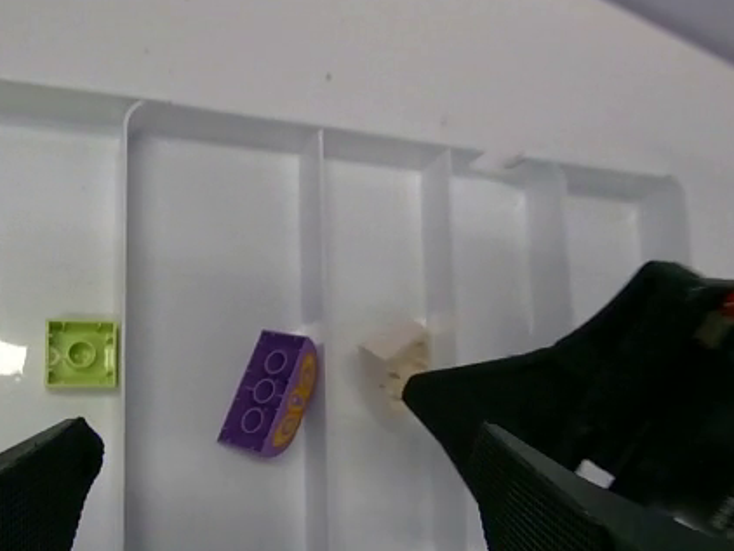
**Question:** Which way, leftward or rightward in the camera's view, must the purple brick at column 270, row 388 be slid to knock into the tan brick at column 393, row 358?
**Answer:** Rightward

**Question:** If a cursor that belongs on the purple brick at column 270, row 388 sat on the tan brick at column 393, row 358 instead, which way would it be off, right or left?
**Answer:** Right

